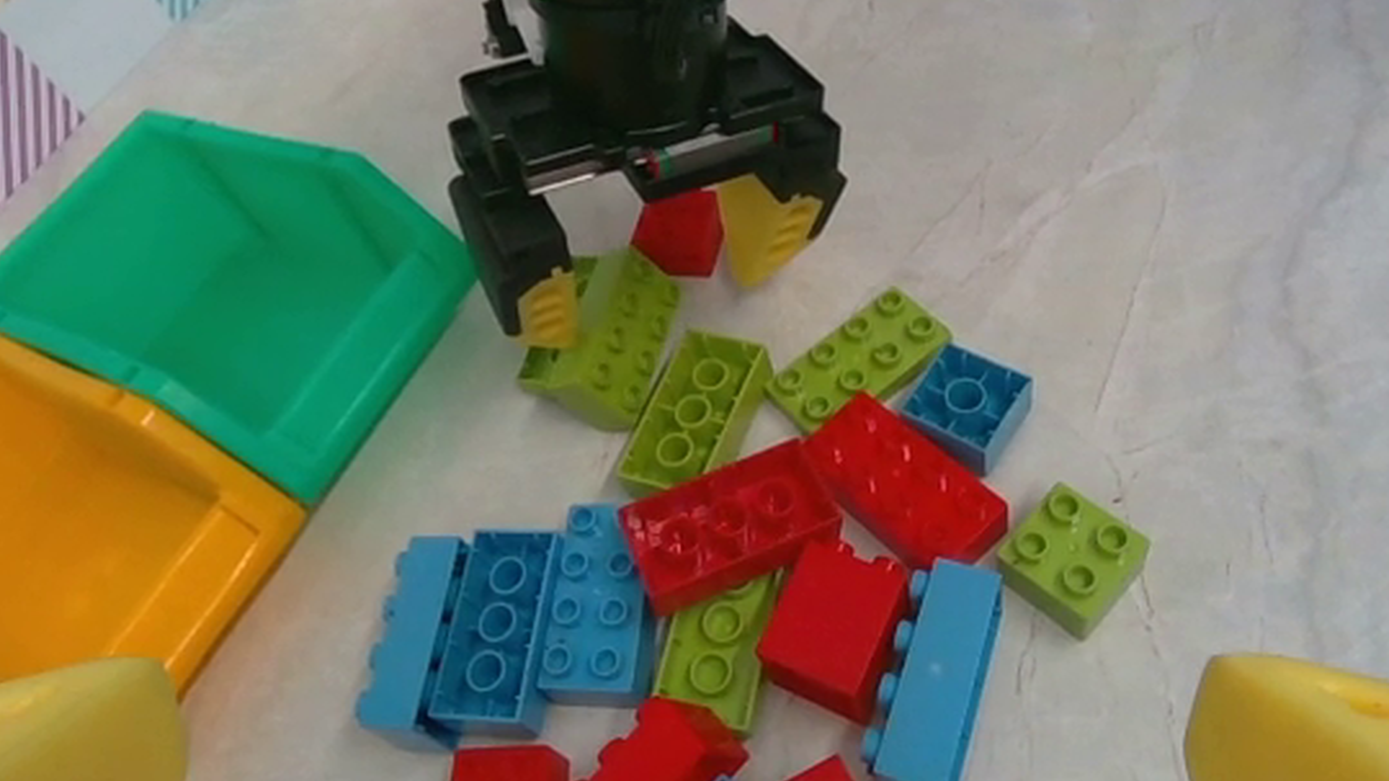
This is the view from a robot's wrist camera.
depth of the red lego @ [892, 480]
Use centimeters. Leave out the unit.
32.6

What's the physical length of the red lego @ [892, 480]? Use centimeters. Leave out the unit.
6.5

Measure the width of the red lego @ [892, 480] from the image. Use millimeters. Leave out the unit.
35

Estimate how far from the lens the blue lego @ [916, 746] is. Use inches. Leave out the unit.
10.5

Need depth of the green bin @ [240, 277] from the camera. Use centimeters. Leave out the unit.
49.5

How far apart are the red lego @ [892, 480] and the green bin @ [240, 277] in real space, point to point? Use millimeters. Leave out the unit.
338

